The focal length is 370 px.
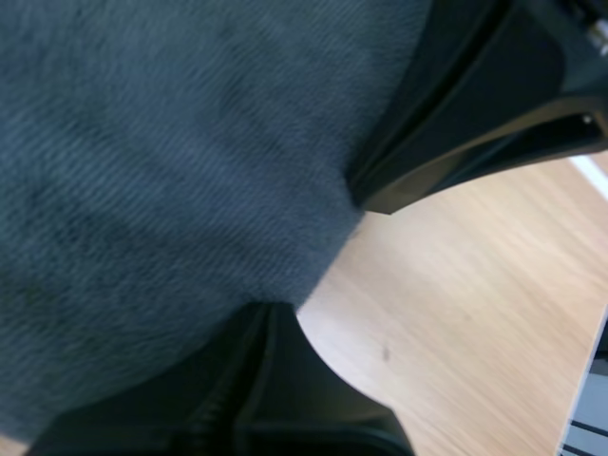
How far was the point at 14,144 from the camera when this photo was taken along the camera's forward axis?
93 millimetres

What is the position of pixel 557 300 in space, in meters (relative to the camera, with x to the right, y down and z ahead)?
(0.125, 0.038, 0.185)

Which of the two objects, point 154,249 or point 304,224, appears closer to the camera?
point 154,249

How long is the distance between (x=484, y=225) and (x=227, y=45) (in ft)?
0.446

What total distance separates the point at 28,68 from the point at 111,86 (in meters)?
0.020

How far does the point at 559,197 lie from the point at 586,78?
0.501 ft

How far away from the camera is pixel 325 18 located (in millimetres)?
141

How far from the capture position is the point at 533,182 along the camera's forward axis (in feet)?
0.630

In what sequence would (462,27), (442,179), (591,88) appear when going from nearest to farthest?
(591,88)
(462,27)
(442,179)

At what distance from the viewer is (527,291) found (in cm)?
17.8

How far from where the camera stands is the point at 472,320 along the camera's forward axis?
0.535 feet

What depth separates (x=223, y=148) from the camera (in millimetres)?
115

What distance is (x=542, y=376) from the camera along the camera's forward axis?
173 mm

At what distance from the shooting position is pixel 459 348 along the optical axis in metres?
0.158

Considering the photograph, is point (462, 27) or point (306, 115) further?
point (306, 115)

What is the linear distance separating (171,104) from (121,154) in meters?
0.022

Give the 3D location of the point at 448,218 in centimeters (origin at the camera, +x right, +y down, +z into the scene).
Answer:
(6.3, -0.3, 16.7)

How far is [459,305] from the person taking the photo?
0.531 feet

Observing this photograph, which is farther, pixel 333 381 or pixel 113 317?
pixel 113 317

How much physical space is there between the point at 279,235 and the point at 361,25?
93mm

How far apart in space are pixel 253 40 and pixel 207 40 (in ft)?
0.052

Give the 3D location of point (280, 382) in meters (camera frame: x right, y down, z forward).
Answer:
(-0.005, 0.029, 0.068)

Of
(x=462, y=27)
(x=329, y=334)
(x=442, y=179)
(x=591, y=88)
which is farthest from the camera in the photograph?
(x=329, y=334)
